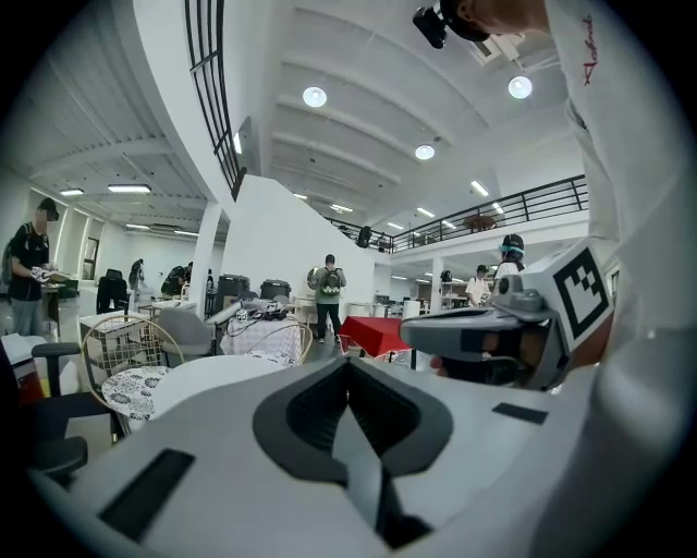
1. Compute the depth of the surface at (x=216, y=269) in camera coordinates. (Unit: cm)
483.7 cm.
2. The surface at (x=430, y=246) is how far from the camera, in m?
4.937 m.
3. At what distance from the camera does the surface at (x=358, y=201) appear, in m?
7.643 m.
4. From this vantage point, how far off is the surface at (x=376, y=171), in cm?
583.3 cm.
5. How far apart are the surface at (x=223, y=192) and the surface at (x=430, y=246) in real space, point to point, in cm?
564.1 cm.
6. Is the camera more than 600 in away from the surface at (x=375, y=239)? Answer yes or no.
No.
